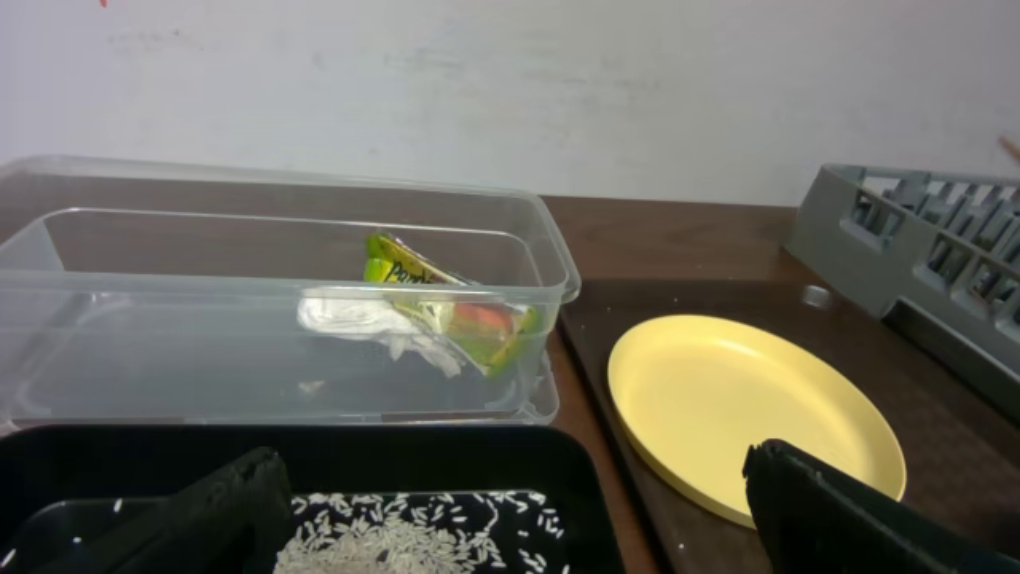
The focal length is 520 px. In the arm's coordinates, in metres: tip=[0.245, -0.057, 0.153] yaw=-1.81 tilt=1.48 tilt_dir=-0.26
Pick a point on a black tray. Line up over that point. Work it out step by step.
Black tray: at (72, 467)
Spot straight below the gripper: below the image
Offset right in the image ≈ -0.178 m
Offset up in the image ≈ 0.091 m
Image right, in the arm's axes = (cos(yaw), sin(yaw)) = (cos(-1.81), sin(-1.81)) = (-0.237, -0.972)
Image up, in the arm's axes = (-sin(yaw), cos(yaw)) = (0.972, -0.237)
Move = offset right × image right + offset up × image up = -0.178 × (-0.237, -0.972) + 0.091 × (0.972, -0.237) = (0.131, 0.151) m
Goal = tip + move = (0.245, -0.057) + (0.131, 0.151) = (0.376, 0.094) m
Length of the move = √(0.131² + 0.151²) = 0.200 m
Lined up before moving (within 0.02 m)? 0.200 ≥ 0.02, so no
